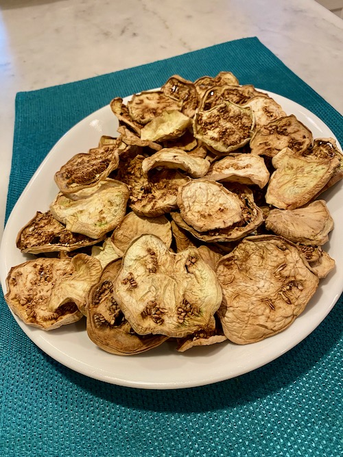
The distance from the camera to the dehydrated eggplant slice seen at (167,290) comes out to 42.7 cm.
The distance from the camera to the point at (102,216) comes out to 48.2 cm.
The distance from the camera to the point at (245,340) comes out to 42.1 cm.
